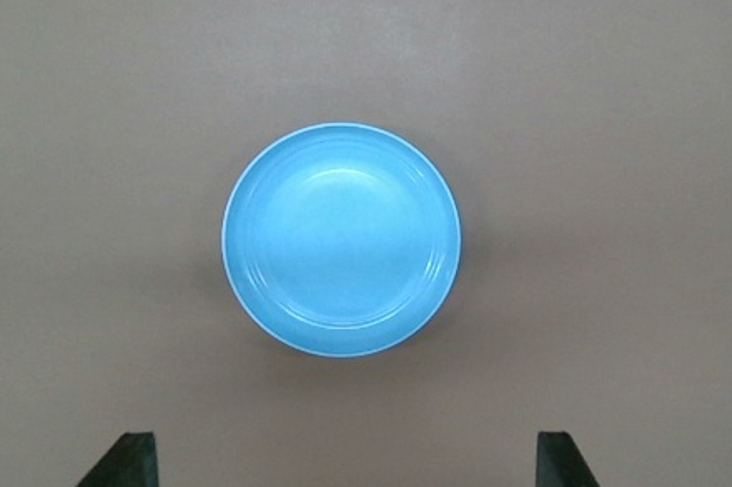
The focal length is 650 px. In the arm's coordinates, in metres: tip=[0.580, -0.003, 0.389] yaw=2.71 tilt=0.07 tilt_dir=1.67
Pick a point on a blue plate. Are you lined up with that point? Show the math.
Blue plate: pixel (341, 236)
Spot straight below the gripper: (362, 210)
Offset right in the image ≈ -0.018 m
Offset up in the image ≈ -0.023 m
Image right, in the arm's axes = (cos(yaw), sin(yaw)) = (cos(2.71), sin(2.71)) = (-0.908, 0.418)
Image up, in the arm's axes = (-sin(yaw), cos(yaw)) = (-0.418, -0.908)
Move = offset right × image right + offset up × image up = -0.018 × (-0.908, 0.418) + (-0.023) × (-0.418, -0.908) = (0.026, 0.013) m
Target = tip + move = (0.580, -0.003) + (0.026, 0.013) = (0.606, 0.010) m
Distance to move = √(0.026² + 0.013²) = 0.029 m
Lined up (within 0.02 m)? 0.029 ≥ 0.02, so no
